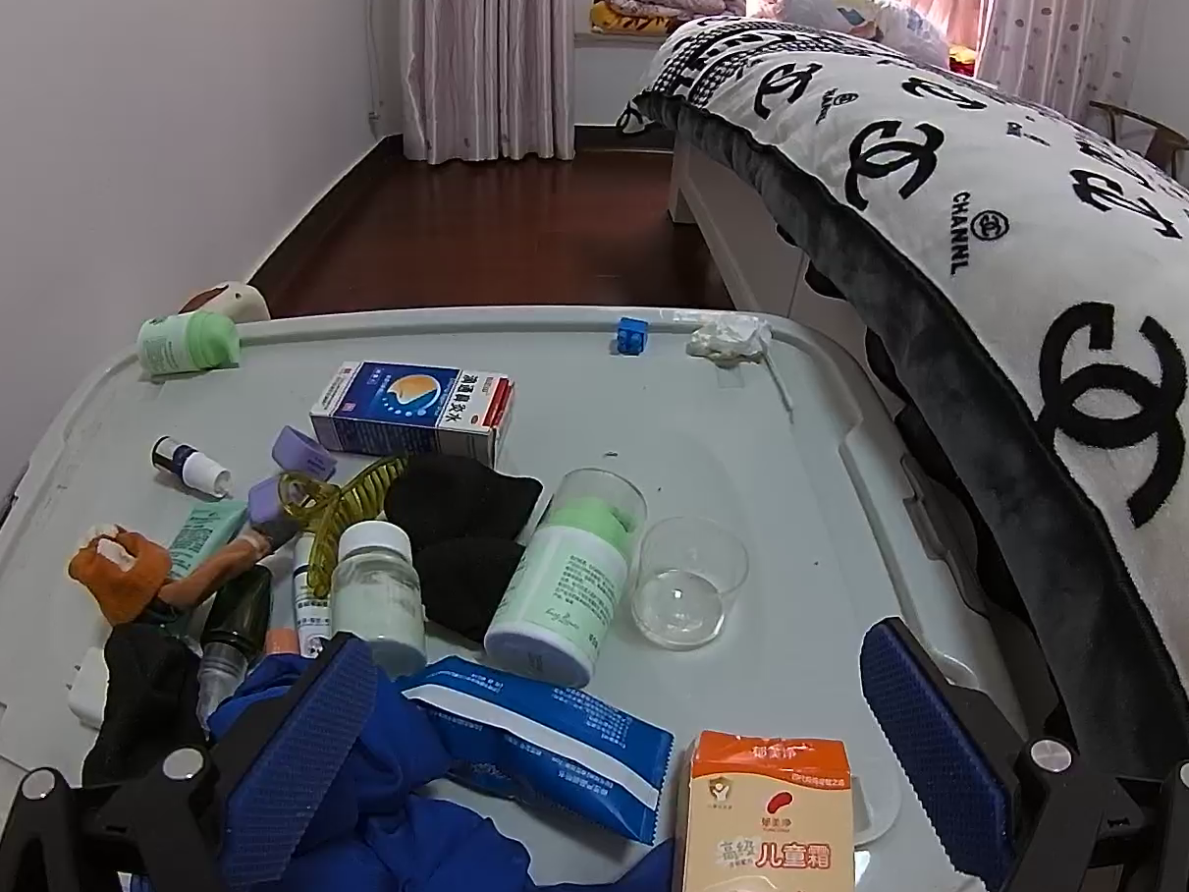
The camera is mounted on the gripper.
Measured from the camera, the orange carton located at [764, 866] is 17.2 centimeters away.
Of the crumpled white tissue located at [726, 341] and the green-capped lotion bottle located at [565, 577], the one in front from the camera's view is the green-capped lotion bottle.
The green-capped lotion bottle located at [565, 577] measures 4.5 centimeters across.
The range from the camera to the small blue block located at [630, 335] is 41.7 centimeters.
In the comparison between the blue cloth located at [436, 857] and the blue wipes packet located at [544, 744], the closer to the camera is the blue cloth.
